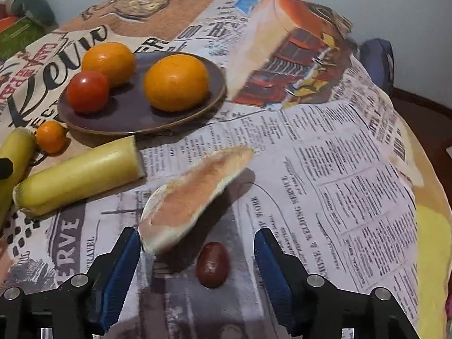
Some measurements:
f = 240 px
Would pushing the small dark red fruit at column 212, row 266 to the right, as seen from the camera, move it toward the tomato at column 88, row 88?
no
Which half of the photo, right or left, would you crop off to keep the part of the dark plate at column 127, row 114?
right
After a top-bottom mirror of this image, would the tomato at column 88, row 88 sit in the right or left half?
left
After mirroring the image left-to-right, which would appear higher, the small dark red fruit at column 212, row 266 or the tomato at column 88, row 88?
the tomato
